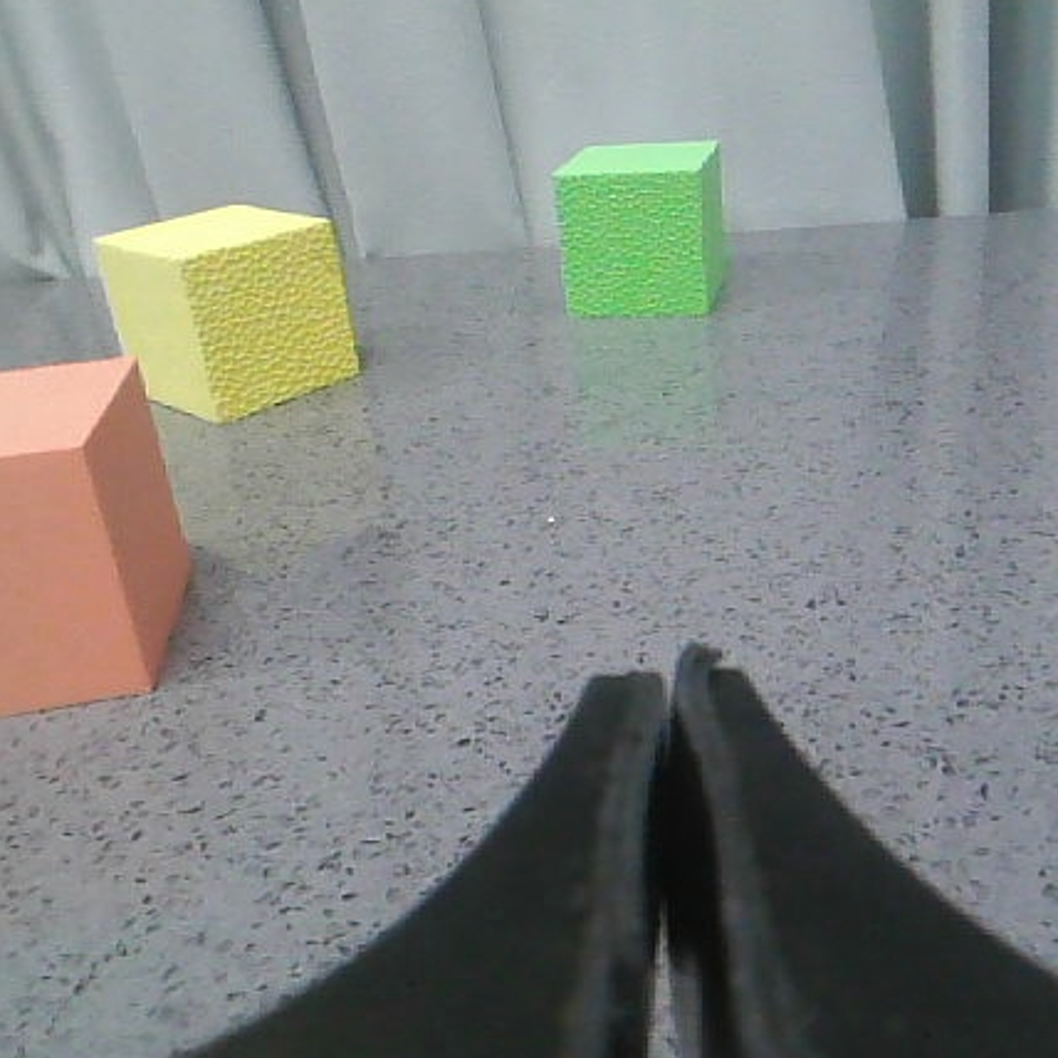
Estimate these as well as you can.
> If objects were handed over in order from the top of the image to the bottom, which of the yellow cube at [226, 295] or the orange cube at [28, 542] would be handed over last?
the orange cube
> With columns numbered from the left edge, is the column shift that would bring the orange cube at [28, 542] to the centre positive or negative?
positive
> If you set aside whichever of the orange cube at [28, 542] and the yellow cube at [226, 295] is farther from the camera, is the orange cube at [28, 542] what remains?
yes
